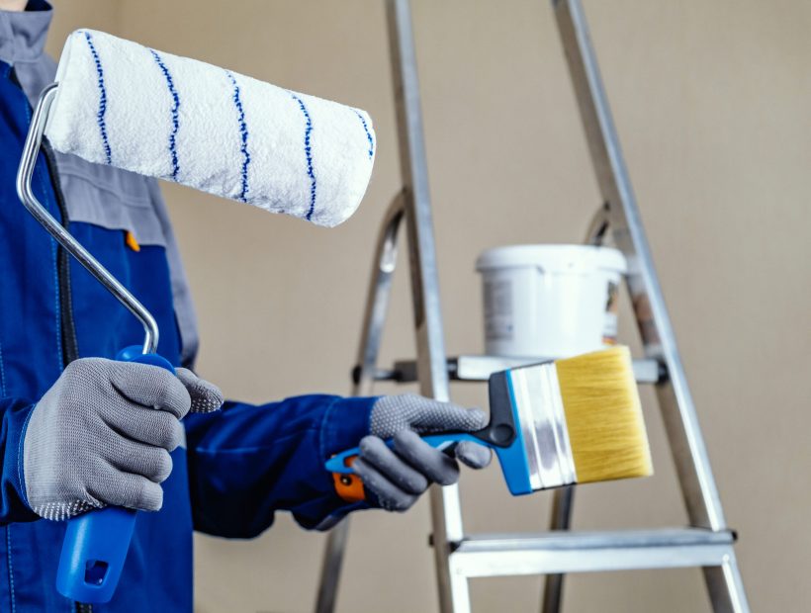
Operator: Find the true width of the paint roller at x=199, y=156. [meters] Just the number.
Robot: 0.24
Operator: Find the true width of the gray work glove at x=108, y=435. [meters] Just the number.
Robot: 0.12
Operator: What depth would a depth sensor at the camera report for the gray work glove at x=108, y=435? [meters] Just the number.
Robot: 1.00
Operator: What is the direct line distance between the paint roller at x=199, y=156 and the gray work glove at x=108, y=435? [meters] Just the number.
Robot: 0.22
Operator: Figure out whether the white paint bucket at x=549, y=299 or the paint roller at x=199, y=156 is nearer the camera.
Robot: paint roller
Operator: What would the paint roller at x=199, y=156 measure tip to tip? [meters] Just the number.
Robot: 0.41
